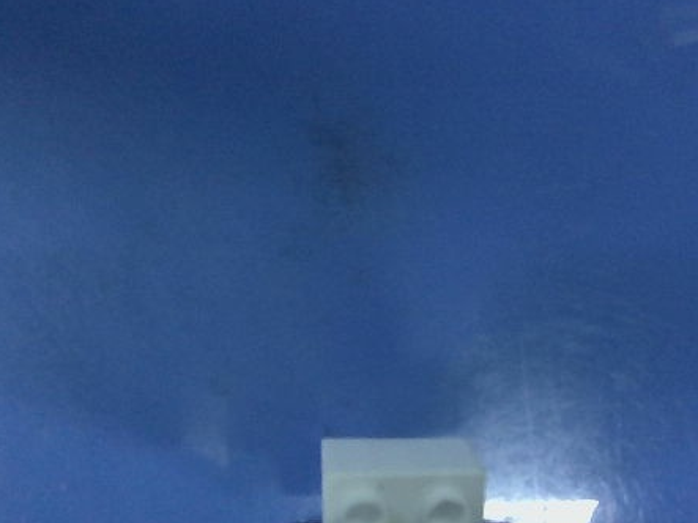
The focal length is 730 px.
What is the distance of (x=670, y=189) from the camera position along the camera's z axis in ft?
0.607

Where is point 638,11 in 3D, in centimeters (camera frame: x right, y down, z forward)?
(7.1, -6.1, 18.3)

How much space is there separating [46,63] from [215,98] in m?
0.040

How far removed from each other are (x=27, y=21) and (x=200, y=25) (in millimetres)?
41

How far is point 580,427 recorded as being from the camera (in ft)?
0.612

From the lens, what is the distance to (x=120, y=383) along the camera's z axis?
0.593 ft

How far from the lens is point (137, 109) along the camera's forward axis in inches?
7.01

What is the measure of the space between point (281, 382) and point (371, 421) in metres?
0.025

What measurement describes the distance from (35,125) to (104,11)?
3.2cm

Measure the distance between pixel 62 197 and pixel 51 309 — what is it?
1.08 inches

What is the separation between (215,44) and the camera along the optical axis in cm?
17.8

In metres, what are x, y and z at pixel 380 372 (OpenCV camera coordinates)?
(0.008, 0.028, 0.183)

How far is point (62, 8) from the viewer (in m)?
0.176

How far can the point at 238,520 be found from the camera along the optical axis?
183mm

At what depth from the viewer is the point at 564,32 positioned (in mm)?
182

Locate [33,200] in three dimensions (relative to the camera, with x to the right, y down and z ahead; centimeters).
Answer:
(-7.6, -1.5, 17.8)

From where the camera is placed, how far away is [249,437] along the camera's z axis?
18.3 centimetres
